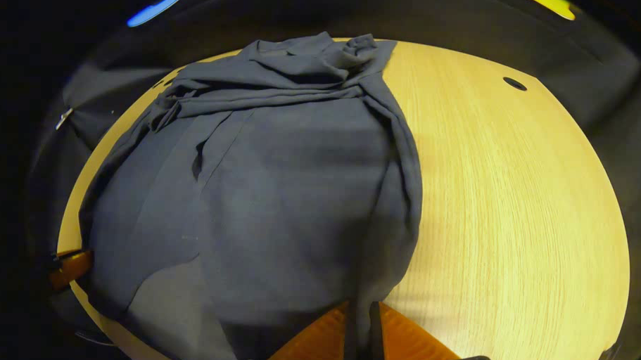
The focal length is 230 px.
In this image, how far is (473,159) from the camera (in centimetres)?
18.6

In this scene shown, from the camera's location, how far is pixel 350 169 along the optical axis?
7.43 inches

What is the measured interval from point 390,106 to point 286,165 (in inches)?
5.02

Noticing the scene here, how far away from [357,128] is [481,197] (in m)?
0.140

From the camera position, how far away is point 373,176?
18.2cm

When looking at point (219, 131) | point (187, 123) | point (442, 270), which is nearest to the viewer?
point (442, 270)

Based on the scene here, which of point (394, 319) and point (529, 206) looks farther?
point (529, 206)

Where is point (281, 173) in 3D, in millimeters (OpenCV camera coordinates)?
(-34, -7, 195)

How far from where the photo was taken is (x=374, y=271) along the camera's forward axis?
0.445 ft

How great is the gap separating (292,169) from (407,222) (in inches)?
4.24

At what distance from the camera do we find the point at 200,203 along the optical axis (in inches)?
7.31

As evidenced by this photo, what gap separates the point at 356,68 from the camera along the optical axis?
0.253 metres

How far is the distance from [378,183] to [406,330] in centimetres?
12.5

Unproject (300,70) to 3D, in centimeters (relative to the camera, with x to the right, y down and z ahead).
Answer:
(-2.8, -14.6, 23.7)

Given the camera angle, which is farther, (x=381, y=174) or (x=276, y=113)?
(x=276, y=113)

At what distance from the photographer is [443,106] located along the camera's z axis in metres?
0.242

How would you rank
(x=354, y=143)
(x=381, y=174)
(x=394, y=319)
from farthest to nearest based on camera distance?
(x=354, y=143), (x=381, y=174), (x=394, y=319)

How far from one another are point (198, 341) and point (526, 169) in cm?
36.4

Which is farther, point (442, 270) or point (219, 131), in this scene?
point (219, 131)

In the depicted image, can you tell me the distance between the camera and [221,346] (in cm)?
11.0

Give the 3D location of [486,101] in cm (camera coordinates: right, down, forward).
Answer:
(23.2, -14.5, 24.9)

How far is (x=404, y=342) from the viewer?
76 millimetres

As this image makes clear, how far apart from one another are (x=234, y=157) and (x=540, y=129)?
1.344 feet
